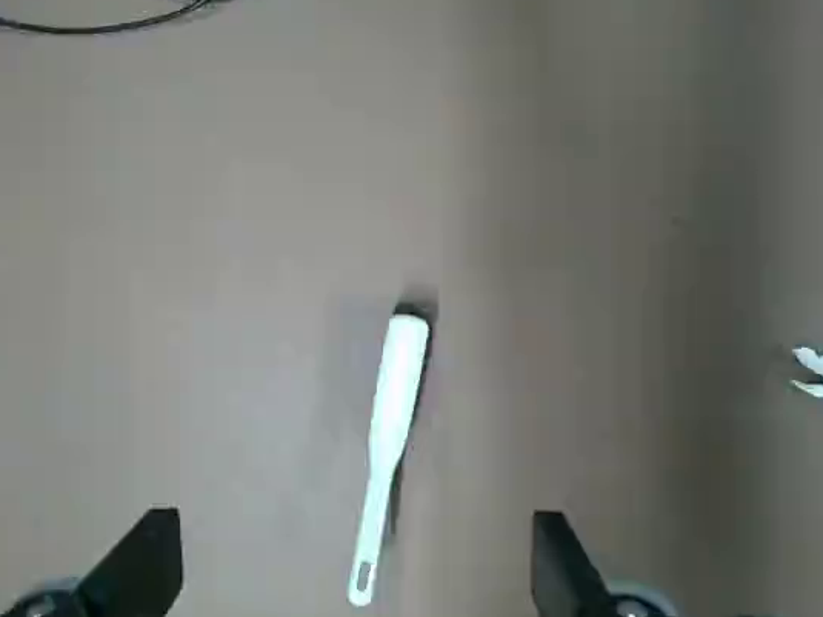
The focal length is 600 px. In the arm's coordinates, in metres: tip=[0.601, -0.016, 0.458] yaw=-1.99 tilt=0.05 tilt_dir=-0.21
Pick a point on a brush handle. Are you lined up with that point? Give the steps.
Brush handle: at (377, 494)
Spot straight below the gripper: (395, 346)
Error right in the picture ≈ -0.016 m
Error up in the picture ≈ -0.134 m
Picture right, in the arm's axes = (cos(yaw), sin(yaw)) = (cos(-1.99), sin(-1.99)) = (-0.407, -0.913)
Picture up, in the arm's axes = (-sin(yaw), cos(yaw)) = (0.913, -0.407)
Move = error right * picture right + error up * picture up = -0.016 * (-0.407, -0.913) + (-0.134) * (0.913, -0.407) = (-0.116, 0.069) m
Goal = tip + move = (0.601, -0.016) + (-0.116, 0.069) = (0.485, 0.053) m
Length of the move = sqrt((-0.116)^2 + 0.069^2) = 0.135 m
Lined up (within 0.02 m)? 0.135 >= 0.02, so no
